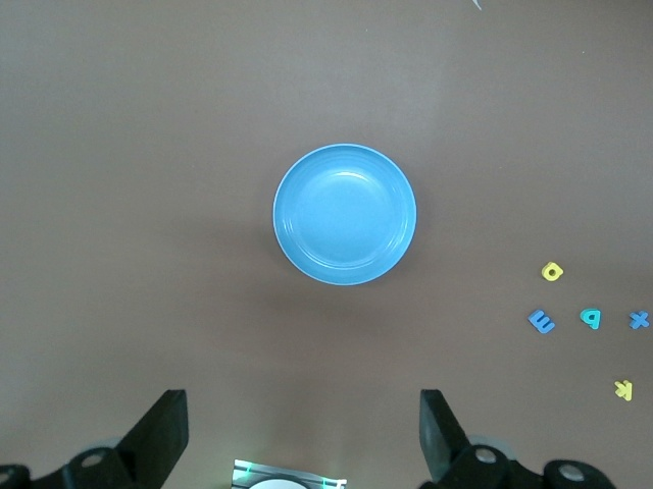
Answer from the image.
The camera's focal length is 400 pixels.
How wide should I open the fingers to get around the blue plate near column 345, row 211? -> 19.5 cm wide.
What distance separates the blue plate near column 345, row 211 from the camera? -> I'd estimate 56.0 cm.
